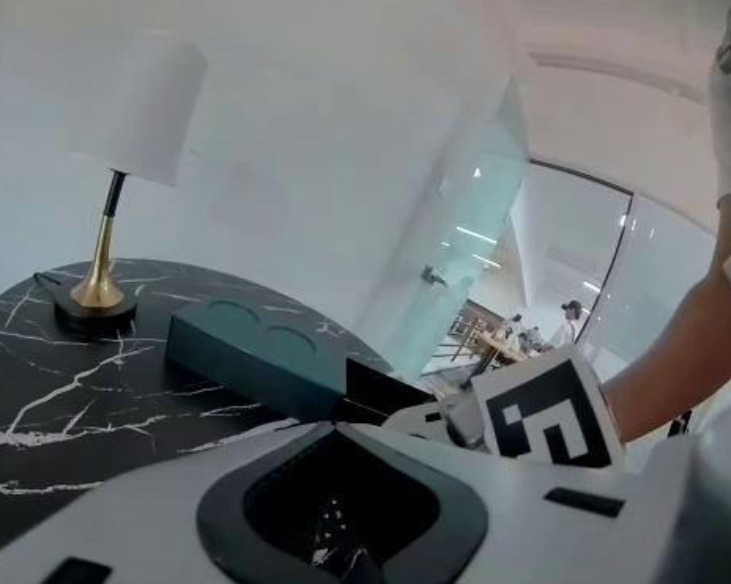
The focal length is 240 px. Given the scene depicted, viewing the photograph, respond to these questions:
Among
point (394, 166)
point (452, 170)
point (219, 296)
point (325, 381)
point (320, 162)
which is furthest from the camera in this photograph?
point (452, 170)

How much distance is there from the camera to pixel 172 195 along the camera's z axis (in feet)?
1.58

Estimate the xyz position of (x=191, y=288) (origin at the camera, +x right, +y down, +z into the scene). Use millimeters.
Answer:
(-388, -11, 448)

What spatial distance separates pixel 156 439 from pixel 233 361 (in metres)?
0.12

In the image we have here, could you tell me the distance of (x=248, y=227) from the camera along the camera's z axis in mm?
666

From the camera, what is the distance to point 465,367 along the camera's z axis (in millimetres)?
3674

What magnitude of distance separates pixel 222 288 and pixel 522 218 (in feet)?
10.29

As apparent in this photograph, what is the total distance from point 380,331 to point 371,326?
96 mm

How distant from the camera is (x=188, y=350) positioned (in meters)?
0.25

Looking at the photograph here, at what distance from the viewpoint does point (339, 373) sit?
1.043 feet

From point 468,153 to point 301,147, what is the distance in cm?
96.9

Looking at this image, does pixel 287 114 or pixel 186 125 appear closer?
pixel 186 125

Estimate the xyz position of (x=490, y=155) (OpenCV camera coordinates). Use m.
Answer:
(0.791, -0.846, 1.313)

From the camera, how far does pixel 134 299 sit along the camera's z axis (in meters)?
0.27

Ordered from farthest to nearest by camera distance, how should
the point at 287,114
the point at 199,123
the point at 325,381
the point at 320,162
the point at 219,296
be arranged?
the point at 320,162, the point at 287,114, the point at 199,123, the point at 219,296, the point at 325,381

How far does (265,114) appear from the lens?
54.9 centimetres

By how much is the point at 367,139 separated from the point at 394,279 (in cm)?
66.5

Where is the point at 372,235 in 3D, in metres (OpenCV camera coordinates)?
(0.032, -0.243, 1.009)

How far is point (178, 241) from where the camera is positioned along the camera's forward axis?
54.0 centimetres

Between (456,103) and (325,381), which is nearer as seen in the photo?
(325,381)

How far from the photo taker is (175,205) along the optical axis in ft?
1.63

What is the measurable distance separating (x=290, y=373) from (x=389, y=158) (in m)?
0.91

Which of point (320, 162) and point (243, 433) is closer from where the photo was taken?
point (243, 433)
